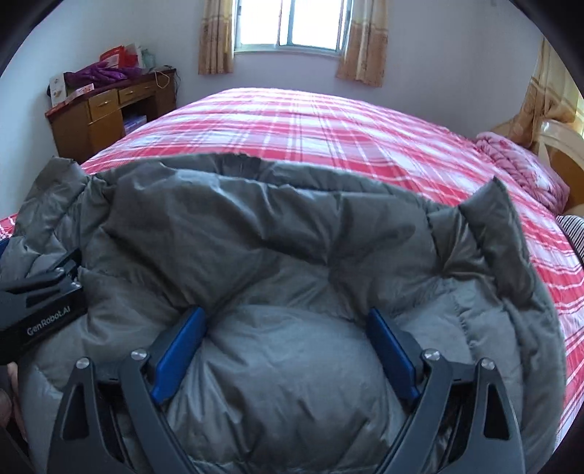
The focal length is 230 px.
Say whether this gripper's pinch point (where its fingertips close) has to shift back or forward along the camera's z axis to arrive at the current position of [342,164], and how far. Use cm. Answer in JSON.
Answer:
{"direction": "forward", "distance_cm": 16.5}

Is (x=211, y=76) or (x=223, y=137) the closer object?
(x=223, y=137)

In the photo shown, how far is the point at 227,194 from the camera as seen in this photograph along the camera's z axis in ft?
0.361

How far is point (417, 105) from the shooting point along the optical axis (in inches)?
56.34

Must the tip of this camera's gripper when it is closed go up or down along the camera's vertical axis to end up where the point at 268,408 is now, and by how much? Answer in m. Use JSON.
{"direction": "down", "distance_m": 0.020}

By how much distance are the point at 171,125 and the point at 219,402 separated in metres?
0.529

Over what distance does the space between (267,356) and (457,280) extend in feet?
0.371

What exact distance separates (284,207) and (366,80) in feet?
6.345

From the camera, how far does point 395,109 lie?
1.522 m

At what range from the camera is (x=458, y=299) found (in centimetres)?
9.3

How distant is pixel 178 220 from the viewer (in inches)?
4.12

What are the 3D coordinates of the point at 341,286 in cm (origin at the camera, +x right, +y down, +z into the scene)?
(2.9, 1.8, 10.9)

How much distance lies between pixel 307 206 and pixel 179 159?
0.327ft

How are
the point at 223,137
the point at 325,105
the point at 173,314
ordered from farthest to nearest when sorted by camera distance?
the point at 325,105 → the point at 223,137 → the point at 173,314

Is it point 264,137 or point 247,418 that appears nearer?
point 247,418

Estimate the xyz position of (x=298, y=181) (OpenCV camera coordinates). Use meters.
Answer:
(0.009, -0.041, 0.130)

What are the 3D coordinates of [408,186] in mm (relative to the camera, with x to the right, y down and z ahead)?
(171, -88, 269)

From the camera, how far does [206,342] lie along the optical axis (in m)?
0.093

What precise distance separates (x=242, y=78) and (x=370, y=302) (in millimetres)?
2136

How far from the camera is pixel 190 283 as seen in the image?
102mm

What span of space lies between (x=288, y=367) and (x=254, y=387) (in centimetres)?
1.5

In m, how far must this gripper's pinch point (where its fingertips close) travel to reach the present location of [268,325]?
0.035

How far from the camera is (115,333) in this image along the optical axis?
79mm

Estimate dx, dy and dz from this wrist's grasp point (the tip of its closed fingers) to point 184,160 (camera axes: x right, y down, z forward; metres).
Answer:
(-0.071, -0.099, 0.008)

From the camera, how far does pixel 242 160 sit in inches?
5.51

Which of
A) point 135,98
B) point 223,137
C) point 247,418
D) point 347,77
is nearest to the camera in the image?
point 247,418

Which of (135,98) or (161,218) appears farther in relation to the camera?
(135,98)
